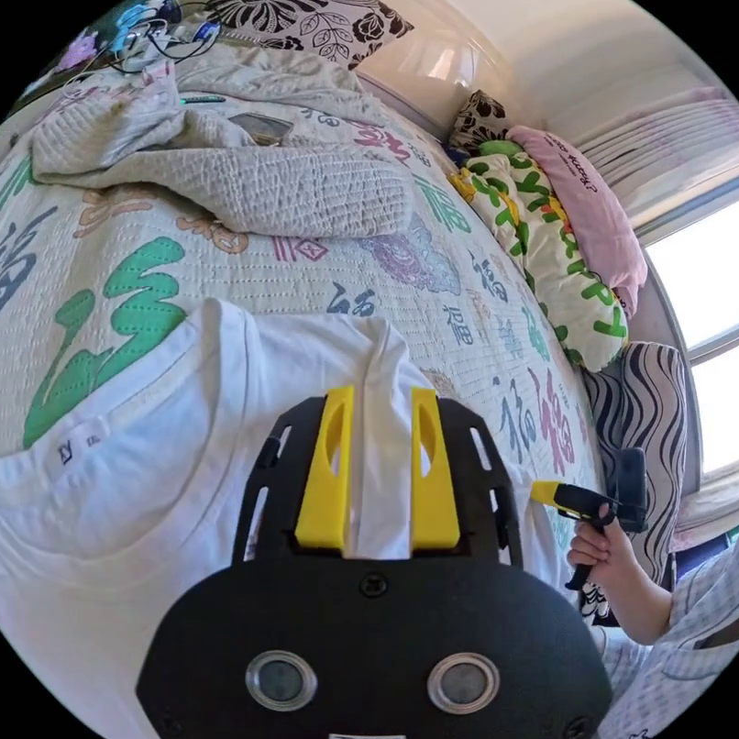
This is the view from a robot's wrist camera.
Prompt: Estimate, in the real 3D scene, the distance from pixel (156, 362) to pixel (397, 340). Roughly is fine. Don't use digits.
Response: One hundred seventy-seven millimetres

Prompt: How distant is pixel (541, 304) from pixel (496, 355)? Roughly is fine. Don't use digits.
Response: Five hundred twenty-two millimetres

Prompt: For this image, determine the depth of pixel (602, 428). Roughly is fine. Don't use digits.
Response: Seven hundred forty-four millimetres

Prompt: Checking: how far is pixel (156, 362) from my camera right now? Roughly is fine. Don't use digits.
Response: One hundred eleven millimetres

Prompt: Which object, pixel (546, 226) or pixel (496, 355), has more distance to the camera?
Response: Pixel (546, 226)

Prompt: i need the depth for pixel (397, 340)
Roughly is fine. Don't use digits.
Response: Two hundred nineteen millimetres

